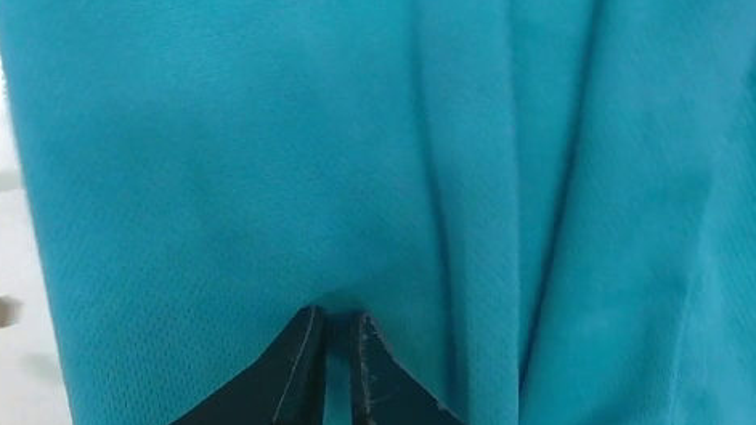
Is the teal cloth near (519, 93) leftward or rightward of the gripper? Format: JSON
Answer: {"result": "right"}
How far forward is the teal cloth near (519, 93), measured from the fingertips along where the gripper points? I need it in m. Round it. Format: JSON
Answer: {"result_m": 0.03}
